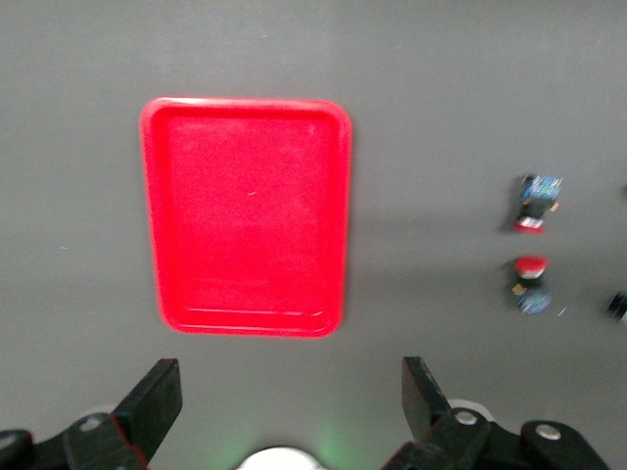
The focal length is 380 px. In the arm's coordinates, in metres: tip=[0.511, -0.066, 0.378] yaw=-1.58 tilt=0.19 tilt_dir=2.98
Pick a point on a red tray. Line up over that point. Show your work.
Red tray: at (247, 175)
Going straight down, the gripper lands at: (316, 208)
Gap right in the image ≈ -0.093 m
Gap up in the image ≈ 0.047 m
Image right, in the arm's axes = (cos(yaw), sin(yaw)) = (cos(-1.58), sin(-1.58)) = (-0.009, -1.000)
Image up, in the arm's axes = (-sin(yaw), cos(yaw)) = (1.000, -0.009)
Move = gap right × image right + gap up × image up = -0.093 × (-0.009, -1.000) + 0.047 × (1.000, -0.009) = (0.048, 0.093) m
Target = tip + move = (0.511, -0.066) + (0.048, 0.093) = (0.559, 0.027) m
Length of the move = √(0.048² + 0.093²) = 0.105 m
Lined up before the move (within 0.02 m)? 0.105 ≥ 0.02, so no
